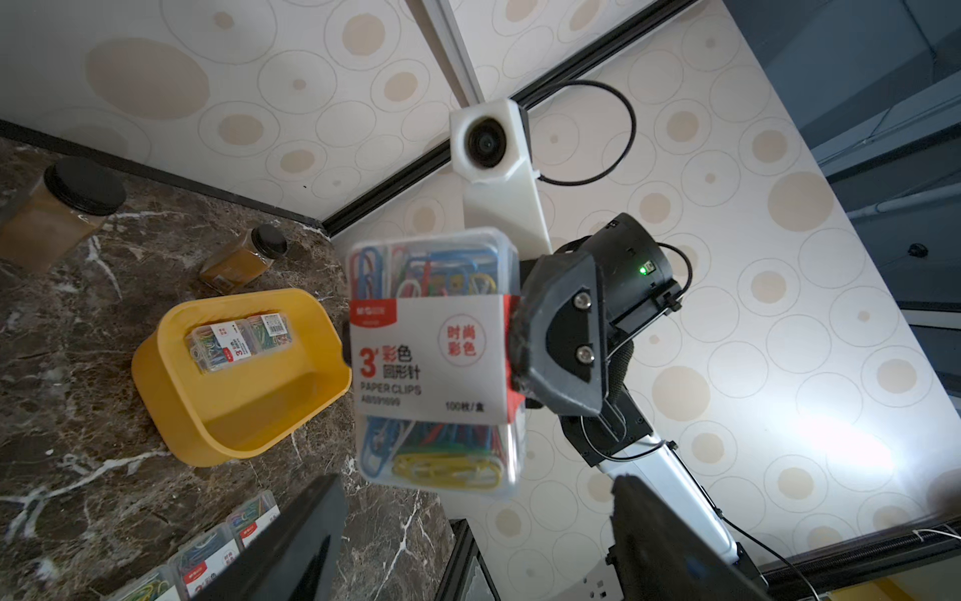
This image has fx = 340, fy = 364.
whats the distance to the yellow storage box at (225,414) from the gripper fingers
Measure in millimetres.
422

